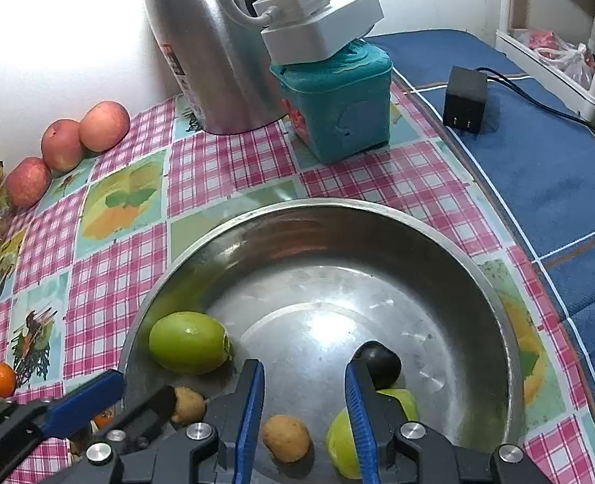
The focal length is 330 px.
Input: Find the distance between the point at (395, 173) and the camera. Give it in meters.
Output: 0.262 m
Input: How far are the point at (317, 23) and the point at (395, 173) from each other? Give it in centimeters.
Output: 13.5 cm
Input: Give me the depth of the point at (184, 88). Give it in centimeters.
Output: 30.7 cm
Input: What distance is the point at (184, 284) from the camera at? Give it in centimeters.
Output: 21.4 cm
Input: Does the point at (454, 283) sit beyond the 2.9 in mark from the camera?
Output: yes
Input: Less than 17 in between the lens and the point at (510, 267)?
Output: yes
